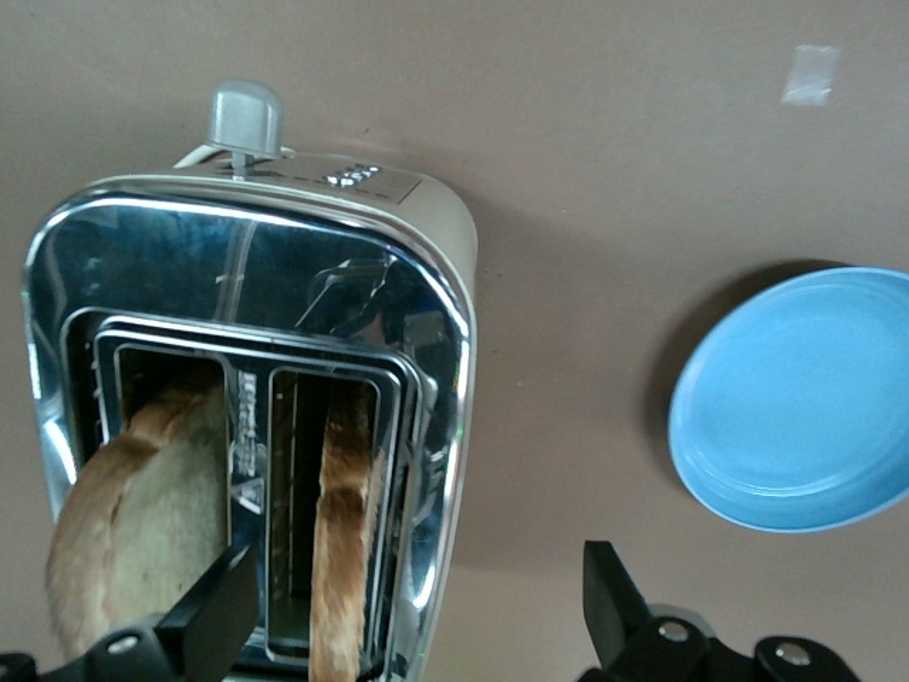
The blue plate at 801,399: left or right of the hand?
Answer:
Right
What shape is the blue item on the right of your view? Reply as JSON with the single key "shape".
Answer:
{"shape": "round"}
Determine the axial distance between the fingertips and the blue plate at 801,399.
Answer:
8.6 in
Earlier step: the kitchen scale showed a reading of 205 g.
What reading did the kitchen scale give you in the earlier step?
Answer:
The kitchen scale gave a reading of 205 g.
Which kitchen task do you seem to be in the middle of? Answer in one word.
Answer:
Toasting
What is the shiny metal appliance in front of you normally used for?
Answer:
It is normally used for browning slices of bread.
